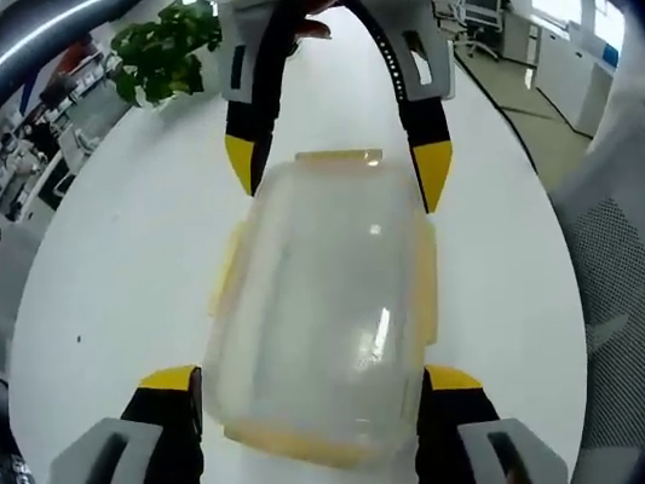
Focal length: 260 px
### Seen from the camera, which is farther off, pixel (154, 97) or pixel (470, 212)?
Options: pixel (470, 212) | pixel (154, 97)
pixel (154, 97)

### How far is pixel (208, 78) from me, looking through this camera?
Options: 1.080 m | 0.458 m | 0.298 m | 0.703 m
0.458 m

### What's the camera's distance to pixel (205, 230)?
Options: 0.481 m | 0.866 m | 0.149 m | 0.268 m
0.268 m

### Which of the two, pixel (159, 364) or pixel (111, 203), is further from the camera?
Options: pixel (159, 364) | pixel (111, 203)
pixel (111, 203)

